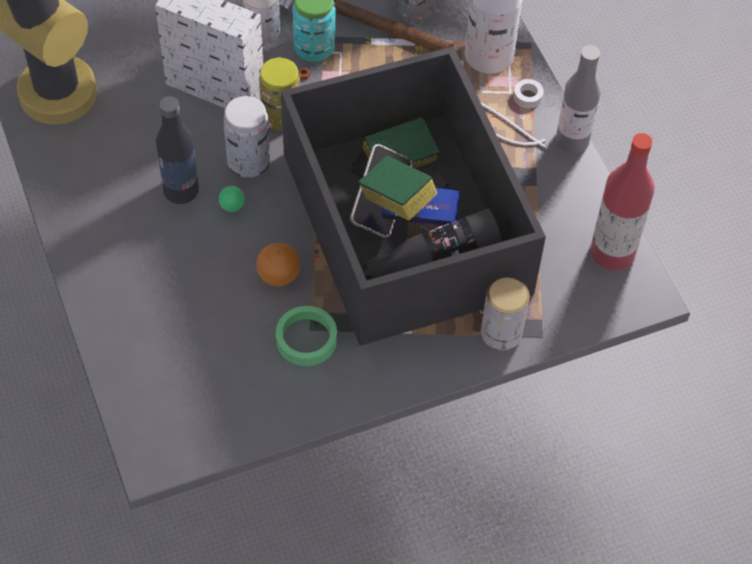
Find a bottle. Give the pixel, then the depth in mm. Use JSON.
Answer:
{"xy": [439, 244], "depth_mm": 2535}

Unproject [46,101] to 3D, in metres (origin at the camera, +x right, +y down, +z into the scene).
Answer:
(-0.565, -0.309, 2.762)

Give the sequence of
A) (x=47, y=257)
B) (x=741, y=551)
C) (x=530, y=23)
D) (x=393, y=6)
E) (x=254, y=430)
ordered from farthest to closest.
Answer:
1. (x=530, y=23)
2. (x=741, y=551)
3. (x=393, y=6)
4. (x=47, y=257)
5. (x=254, y=430)

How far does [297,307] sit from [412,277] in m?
0.226

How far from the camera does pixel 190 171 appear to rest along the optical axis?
2.637 m

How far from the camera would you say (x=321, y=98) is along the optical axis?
8.678 feet

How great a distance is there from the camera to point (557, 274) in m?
2.639

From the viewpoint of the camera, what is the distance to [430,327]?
101.56 inches

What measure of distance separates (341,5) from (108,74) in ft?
1.430

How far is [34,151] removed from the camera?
108.21 inches

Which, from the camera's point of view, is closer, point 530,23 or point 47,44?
point 47,44

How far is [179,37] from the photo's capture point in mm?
2699

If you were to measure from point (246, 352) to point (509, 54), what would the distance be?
0.732 metres

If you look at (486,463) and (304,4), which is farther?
(486,463)

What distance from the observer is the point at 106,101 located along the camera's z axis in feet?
9.220

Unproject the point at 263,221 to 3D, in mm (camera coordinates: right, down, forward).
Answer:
(-187, -101, 2683)

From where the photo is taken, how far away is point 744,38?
3854 millimetres

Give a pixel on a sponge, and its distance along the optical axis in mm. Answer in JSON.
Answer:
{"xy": [398, 187], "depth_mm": 2527}

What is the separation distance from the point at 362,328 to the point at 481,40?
60.1 cm
